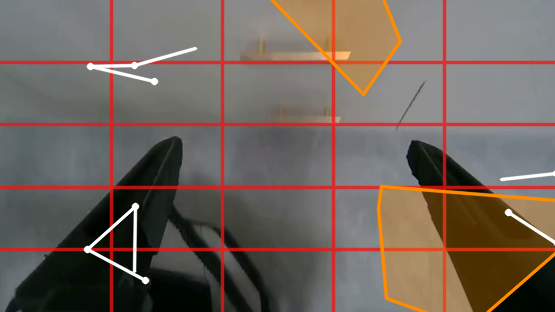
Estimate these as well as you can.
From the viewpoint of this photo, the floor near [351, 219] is seventy-two centimetres away.
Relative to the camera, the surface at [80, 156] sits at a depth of eighty-seven centimetres.
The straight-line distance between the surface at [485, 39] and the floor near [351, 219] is forty-eight centimetres.
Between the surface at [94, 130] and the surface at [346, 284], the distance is eighty-two centimetres.
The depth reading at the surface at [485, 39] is thirty-four centimetres.
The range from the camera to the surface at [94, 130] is eighty-nine centimetres.
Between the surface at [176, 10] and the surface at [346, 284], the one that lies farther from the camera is the surface at [346, 284].
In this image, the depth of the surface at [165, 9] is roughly thirty-four centimetres.
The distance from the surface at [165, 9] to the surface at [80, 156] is seventy-two centimetres.
